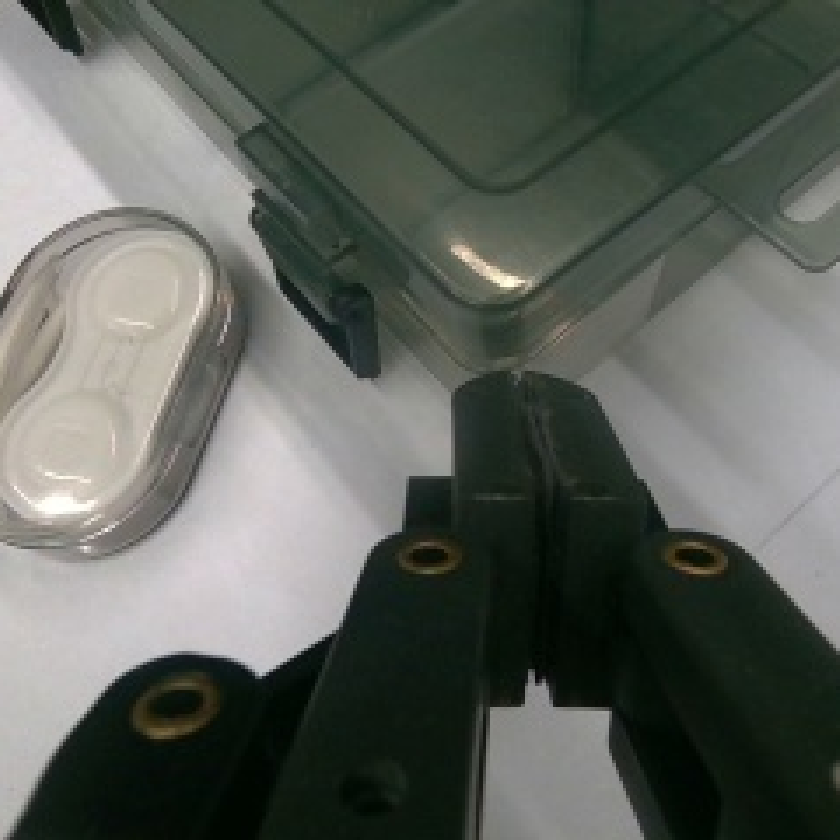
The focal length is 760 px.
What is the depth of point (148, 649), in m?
0.126
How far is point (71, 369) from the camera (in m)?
0.128
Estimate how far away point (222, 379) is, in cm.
13.7
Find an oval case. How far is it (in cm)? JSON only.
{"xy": [89, 376], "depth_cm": 12.7}
